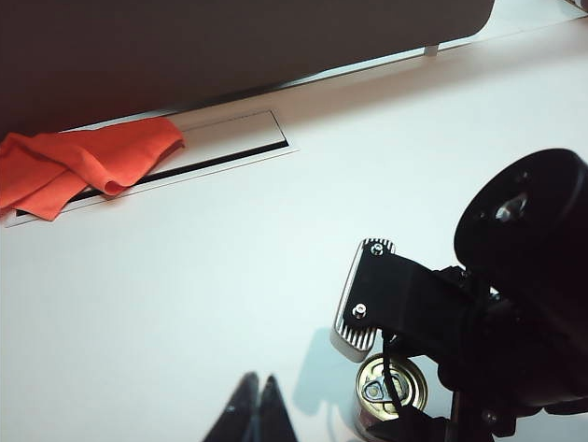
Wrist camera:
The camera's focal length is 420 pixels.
How far does the camera sit from pixel 63,421?
About 39.3 cm
In terms of depth, which comes first from the camera: pixel 424,50 or pixel 19,217?
Pixel 19,217
delta depth pixel 487,106 vs pixel 572,384?
About 46.3 cm
I'm trying to tell which is farther from the camera, pixel 27,391 or pixel 416,171.
Pixel 416,171
So how far is pixel 424,50 from pixel 572,384?
About 69.6 cm
